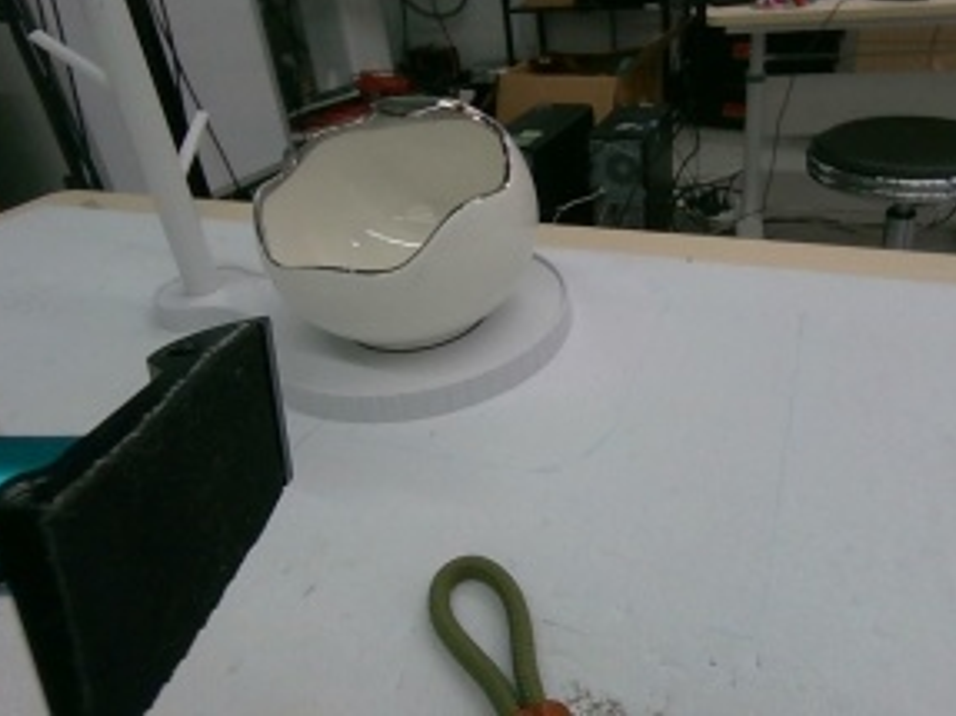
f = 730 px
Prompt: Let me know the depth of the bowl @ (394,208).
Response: Roughly 40.3 centimeters.

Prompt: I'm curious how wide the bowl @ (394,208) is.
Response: Best guess: 12.5 centimeters.

